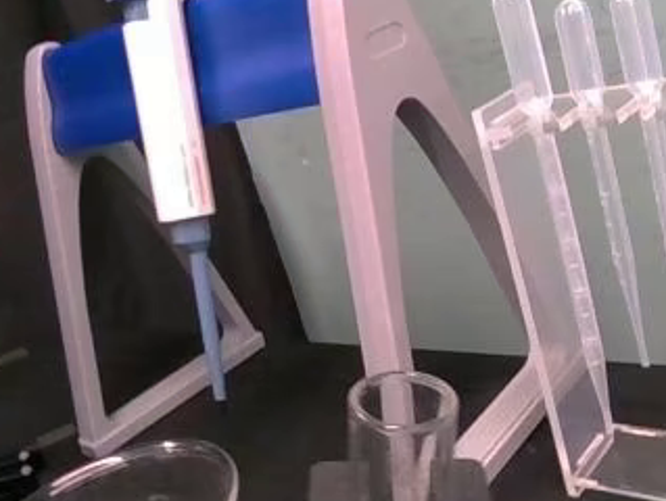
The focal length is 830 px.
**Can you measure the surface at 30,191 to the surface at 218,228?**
About 22.8 centimetres apart.

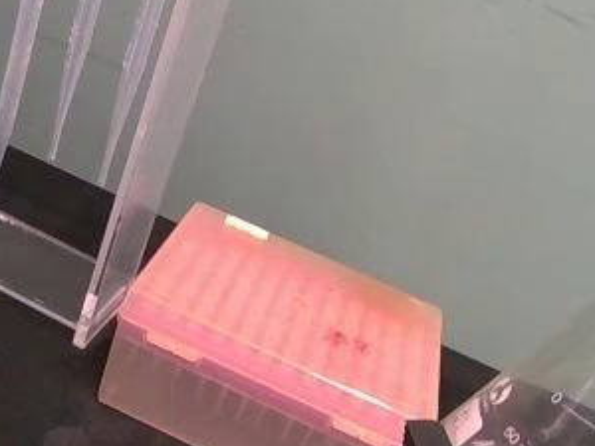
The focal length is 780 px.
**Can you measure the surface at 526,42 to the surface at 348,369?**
About 43.2 centimetres apart.

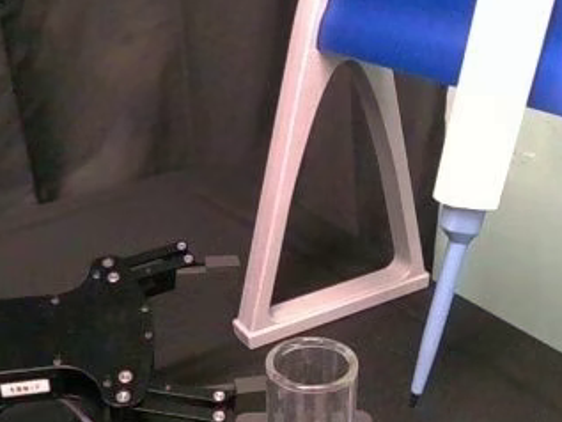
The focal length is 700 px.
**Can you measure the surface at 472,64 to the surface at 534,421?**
About 25.1 centimetres apart.

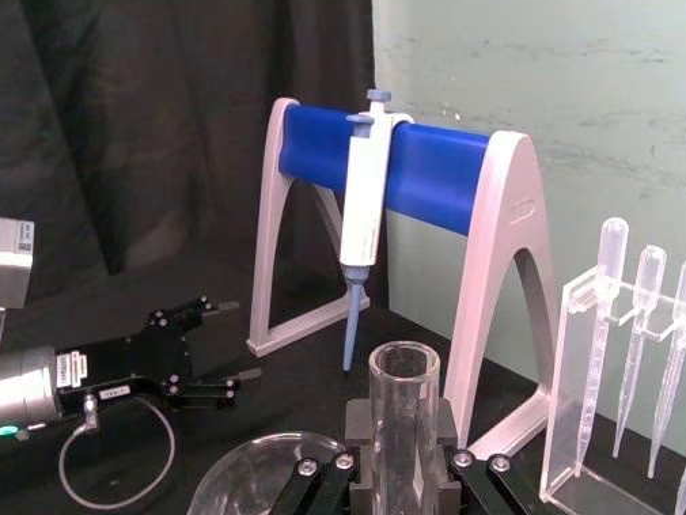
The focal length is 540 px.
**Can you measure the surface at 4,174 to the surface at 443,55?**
About 65.8 centimetres apart.

